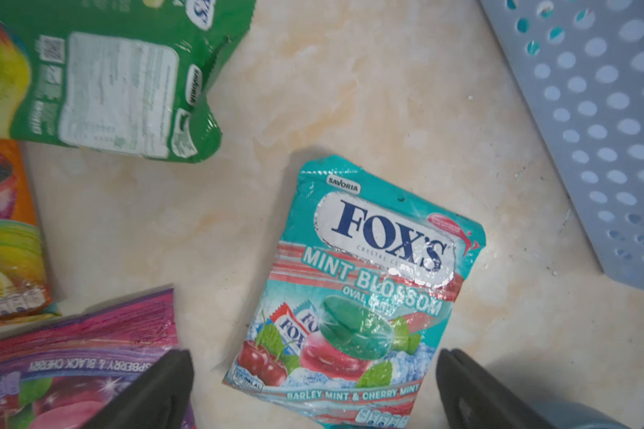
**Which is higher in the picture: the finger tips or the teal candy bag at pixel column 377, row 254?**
In the picture, the teal candy bag at pixel column 377, row 254 appears higher than the finger tips.

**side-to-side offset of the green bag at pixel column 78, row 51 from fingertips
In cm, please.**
The lateral move that lines the hand up with the green bag at pixel column 78, row 51 is 12.4 cm to the left.

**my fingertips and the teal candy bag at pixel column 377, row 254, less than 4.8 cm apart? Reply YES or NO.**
NO

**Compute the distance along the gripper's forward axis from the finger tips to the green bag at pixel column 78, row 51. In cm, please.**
Measured along the approach axis, the fingertips are short of the green bag at pixel column 78, row 51 by 10.2 cm.

